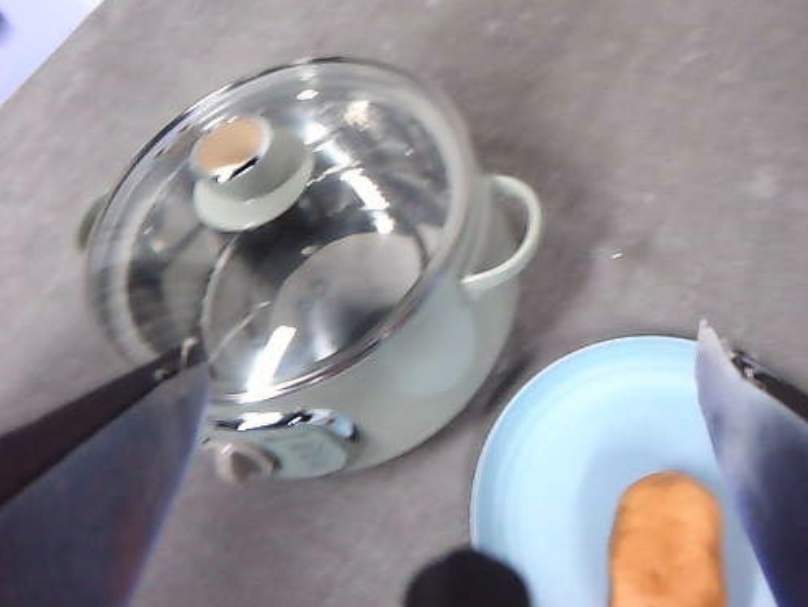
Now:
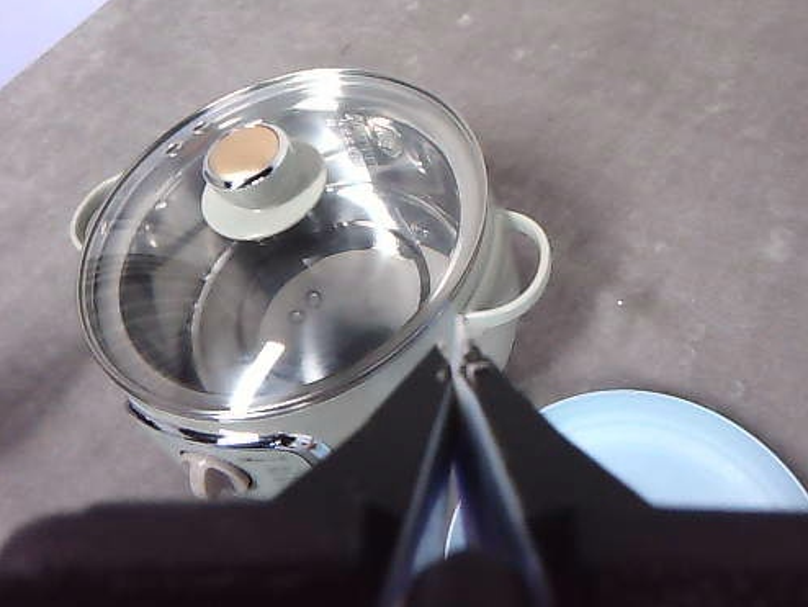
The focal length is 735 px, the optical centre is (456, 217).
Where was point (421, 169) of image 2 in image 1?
[407, 147]
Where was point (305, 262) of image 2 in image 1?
[306, 252]
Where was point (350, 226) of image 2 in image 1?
[345, 212]
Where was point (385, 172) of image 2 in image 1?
[372, 154]
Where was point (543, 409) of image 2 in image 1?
[554, 363]
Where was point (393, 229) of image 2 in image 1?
[387, 210]
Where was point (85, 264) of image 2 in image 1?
[91, 276]
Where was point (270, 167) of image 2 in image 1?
[255, 158]
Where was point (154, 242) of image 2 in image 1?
[156, 247]
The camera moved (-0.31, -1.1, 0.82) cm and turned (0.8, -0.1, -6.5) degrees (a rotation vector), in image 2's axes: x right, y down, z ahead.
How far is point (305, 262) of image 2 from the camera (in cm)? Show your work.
In image 1: (306, 252)
Lens distortion: small
Without the rotation = (306, 252) rotated by (-0.8, 0.1, 6.5) degrees = (304, 245)
Disparity in y = 245 − 262 = -17 px
Pixels from centre = 245 − 217 = 28 px
Depth = (focal length × move down − pixels from centre × move ahead) / disparity = (735 × (-1.1) − 28 × 0.82) / (-17) = (-808.5 − 22.96) / (-17) = -831.46 / (-17) = 48.9 cm
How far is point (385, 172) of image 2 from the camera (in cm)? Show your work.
In image 1: (372, 154)
Lens distortion: small
Without the rotation = (372, 154) rotated by (-0.8, 0.1, 6.5) degrees = (380, 155)
Disparity in y = 155 − 172 = -17 px
Pixels from centre = 155 − 217 = -62 px
Depth = (focal length × move down − pixels from centre × move ahead) / disparity = (735 × (-1.1) − (-62) × 0.82) / (-17) = (-808.5 − (-50.84)) / (-17) = -757.66 / (-17) = 44.6 cm
